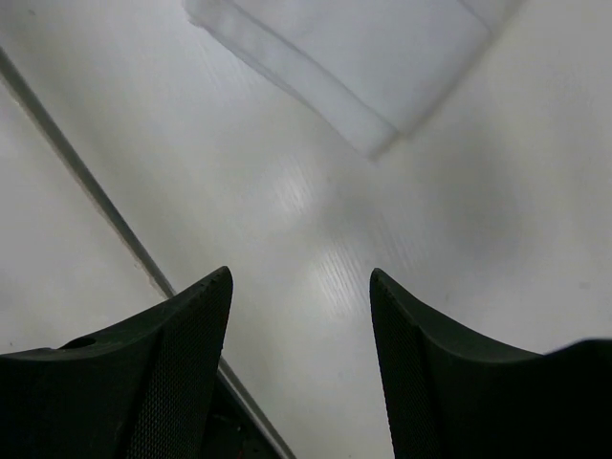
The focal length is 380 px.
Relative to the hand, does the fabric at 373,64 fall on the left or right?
From what I can see, right.

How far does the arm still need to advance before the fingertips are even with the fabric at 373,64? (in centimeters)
14.6 centimetres forward.

